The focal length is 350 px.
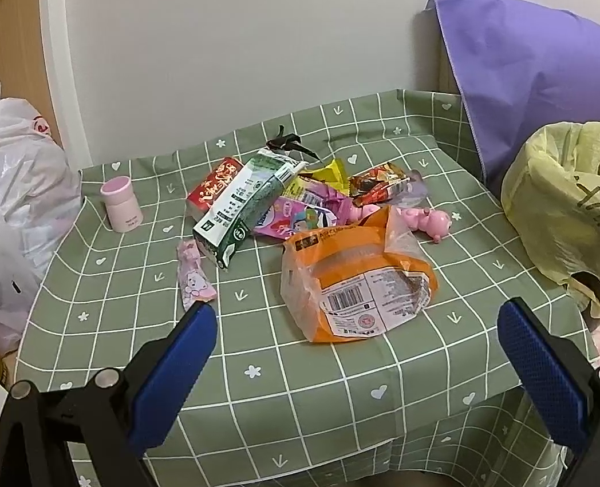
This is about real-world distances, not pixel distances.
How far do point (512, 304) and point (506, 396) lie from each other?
0.402m

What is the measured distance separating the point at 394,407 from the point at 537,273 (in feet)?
0.731

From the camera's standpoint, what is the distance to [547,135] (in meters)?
0.357

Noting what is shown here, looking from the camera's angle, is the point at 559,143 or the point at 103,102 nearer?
the point at 559,143

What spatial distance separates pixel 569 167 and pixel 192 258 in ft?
1.636

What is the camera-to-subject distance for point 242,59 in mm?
473

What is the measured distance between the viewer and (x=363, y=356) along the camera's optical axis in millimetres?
292

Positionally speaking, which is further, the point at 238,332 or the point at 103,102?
the point at 103,102

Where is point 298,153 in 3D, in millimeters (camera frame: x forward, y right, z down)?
(484, -4, -127)

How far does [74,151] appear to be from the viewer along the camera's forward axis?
456mm

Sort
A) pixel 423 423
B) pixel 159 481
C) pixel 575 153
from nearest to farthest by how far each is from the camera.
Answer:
pixel 159 481 < pixel 423 423 < pixel 575 153

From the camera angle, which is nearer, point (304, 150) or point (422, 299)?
point (422, 299)

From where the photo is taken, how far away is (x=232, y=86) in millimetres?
495

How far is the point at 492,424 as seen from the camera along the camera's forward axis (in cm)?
40.2

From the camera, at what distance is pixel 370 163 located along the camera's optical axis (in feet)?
1.631

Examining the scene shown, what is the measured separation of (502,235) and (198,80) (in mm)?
485

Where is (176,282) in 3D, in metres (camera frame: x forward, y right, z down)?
(0.381, -0.142, 0.046)

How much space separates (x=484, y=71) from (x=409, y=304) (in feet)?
1.305

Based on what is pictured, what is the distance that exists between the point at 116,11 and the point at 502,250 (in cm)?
63.2

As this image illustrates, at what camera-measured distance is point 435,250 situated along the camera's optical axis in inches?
15.52

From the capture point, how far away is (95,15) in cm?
37.8

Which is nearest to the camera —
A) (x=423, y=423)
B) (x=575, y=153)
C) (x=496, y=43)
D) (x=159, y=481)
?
(x=159, y=481)

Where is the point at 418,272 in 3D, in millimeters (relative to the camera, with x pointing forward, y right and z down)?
(325, 114, 30)
